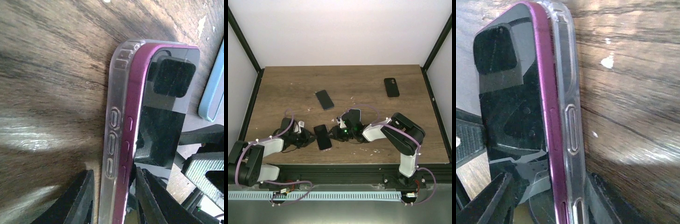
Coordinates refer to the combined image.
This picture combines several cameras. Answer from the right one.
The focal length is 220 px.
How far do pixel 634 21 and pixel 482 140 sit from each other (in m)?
0.10

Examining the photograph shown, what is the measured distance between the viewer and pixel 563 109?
0.09 meters

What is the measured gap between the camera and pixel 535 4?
8.5 cm

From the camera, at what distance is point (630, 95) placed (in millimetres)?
79

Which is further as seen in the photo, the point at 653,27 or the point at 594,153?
the point at 594,153

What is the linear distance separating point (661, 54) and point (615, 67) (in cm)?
1.7

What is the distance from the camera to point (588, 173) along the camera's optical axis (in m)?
0.10

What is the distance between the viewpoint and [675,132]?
0.07 metres

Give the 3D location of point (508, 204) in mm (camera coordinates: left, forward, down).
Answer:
(24, 87, 38)

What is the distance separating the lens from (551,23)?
0.09 meters

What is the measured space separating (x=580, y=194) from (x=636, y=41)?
0.212 ft

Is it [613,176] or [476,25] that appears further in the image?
[476,25]

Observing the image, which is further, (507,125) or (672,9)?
(507,125)

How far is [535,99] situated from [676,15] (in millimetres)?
56

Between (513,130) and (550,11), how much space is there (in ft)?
0.19

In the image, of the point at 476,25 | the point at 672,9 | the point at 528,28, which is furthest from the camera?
the point at 476,25

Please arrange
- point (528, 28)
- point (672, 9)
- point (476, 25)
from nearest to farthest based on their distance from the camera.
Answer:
point (672, 9) < point (528, 28) < point (476, 25)

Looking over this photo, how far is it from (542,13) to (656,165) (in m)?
0.07

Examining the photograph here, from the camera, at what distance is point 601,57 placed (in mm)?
86

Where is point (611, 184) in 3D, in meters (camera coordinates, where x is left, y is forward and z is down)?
(-0.018, 0.092, 0.030)

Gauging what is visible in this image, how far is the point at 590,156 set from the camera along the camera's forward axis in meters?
0.10

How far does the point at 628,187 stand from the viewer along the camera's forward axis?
86 mm

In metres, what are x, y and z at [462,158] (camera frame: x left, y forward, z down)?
(0.065, 0.127, 0.029)
